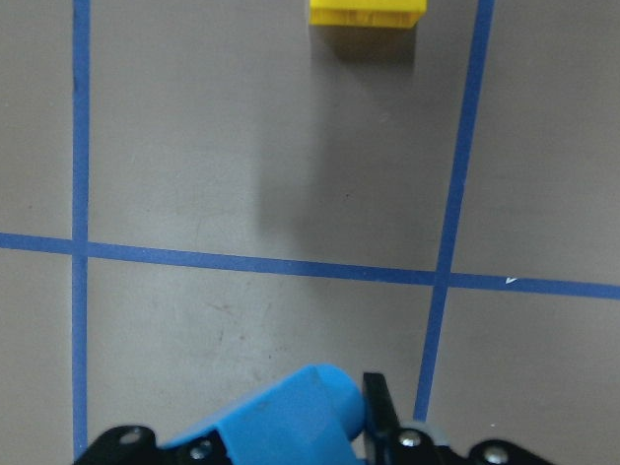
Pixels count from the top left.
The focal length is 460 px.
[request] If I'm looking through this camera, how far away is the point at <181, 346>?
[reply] 31.1 centimeters
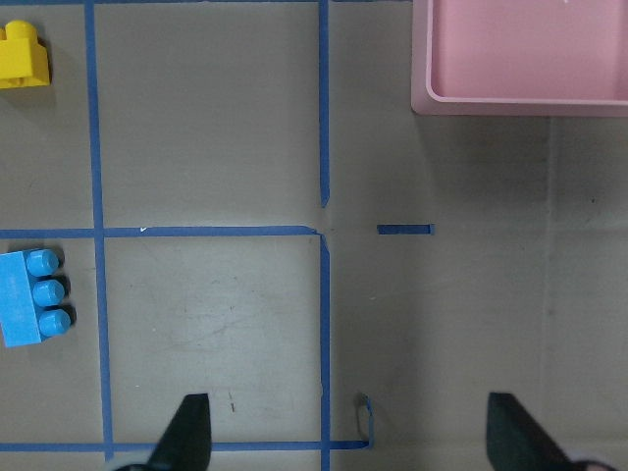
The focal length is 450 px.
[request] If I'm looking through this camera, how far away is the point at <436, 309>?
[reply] 49.1 centimeters
